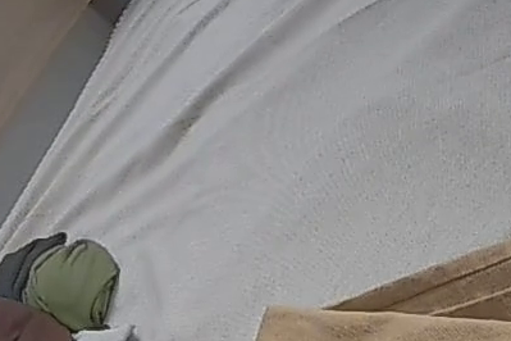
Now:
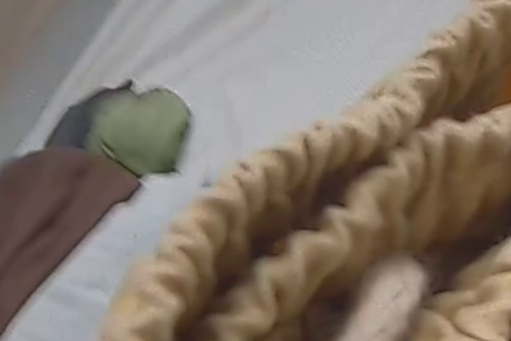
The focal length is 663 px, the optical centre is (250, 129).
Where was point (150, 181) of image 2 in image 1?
[82, 336]
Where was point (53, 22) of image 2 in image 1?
out of view
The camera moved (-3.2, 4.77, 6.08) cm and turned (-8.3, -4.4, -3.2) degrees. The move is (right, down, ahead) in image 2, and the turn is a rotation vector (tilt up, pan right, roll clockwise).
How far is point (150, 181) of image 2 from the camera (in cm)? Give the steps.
Match in image 1: (82, 336)
Lens distortion: too large to triangulate
Depth by eye: about 51.7 cm
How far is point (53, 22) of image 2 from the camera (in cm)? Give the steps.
Match in image 1: out of view, so can't triangulate
Depth by eye: about 113.2 cm
